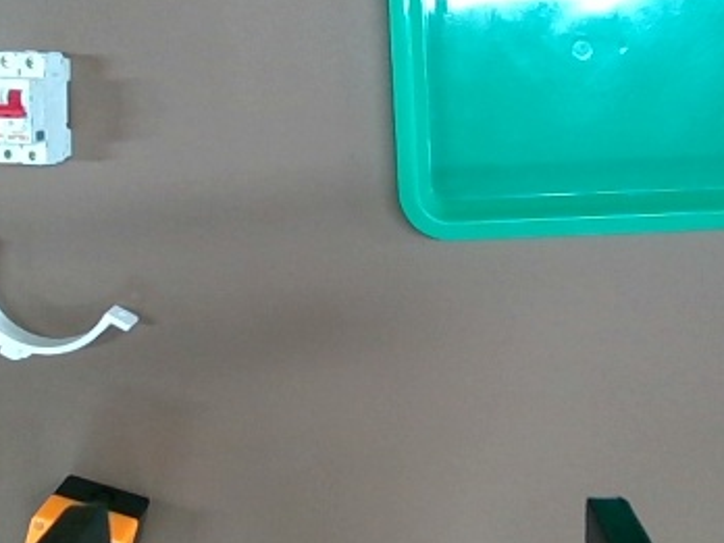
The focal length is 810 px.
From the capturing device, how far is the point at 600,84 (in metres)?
0.57

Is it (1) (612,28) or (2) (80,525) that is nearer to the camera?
(2) (80,525)

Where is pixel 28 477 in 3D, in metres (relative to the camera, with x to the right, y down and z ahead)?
(-0.275, 0.169, 0.688)

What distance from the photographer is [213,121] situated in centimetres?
60.1

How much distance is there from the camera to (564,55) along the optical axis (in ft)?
1.86

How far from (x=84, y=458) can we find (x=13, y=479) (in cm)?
6.5

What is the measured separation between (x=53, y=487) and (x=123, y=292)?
18.3 centimetres

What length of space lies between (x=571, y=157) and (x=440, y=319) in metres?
0.16

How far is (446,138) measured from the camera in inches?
23.18

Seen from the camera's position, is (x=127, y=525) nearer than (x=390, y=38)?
No

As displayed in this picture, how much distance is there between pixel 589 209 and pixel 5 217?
0.45m

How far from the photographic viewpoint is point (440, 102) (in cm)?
58.2

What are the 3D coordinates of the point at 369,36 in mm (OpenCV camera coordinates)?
(6, -171, 576)

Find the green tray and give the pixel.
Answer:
[627, 32]

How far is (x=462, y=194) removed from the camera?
0.60 m

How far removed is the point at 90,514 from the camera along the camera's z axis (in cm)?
14.8

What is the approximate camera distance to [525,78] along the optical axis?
573 mm
